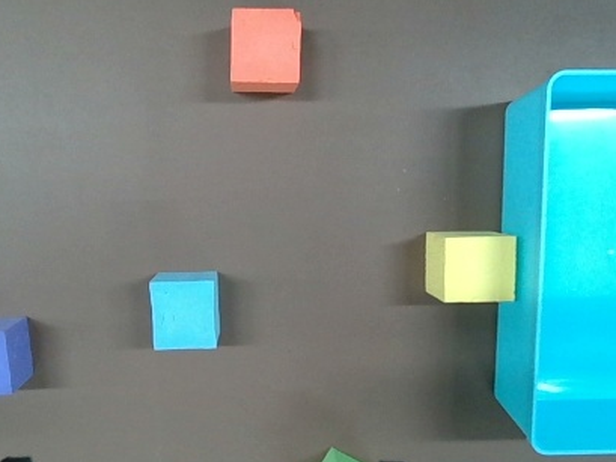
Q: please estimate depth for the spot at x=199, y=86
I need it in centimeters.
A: about 55.6 cm
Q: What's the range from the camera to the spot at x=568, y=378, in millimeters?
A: about 614 mm
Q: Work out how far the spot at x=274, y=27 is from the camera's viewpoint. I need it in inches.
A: about 19.7 in
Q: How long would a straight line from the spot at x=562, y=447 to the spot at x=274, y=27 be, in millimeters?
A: about 436 mm
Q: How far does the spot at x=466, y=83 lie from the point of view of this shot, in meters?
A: about 0.582 m
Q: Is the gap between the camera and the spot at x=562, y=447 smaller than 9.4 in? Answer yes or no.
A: no
